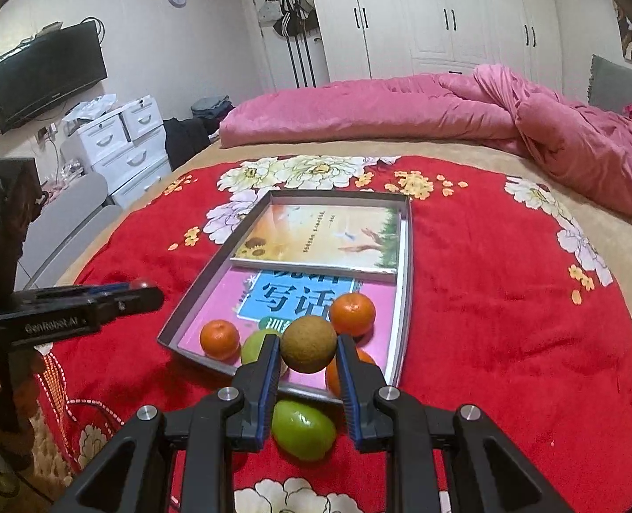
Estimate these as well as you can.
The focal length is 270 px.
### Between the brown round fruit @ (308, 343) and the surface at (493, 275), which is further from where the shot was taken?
The surface at (493, 275).

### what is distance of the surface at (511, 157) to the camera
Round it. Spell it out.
Fifty-three centimetres.

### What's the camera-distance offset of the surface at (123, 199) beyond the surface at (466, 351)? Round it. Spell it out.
Ninety-four centimetres.

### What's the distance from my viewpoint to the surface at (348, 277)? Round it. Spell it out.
Thirty centimetres.

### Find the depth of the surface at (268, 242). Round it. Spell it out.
Thirty-six centimetres.

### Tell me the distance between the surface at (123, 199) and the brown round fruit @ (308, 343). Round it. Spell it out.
One hundred forty-nine centimetres.

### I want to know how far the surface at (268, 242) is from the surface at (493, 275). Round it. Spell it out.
Twenty-eight centimetres.

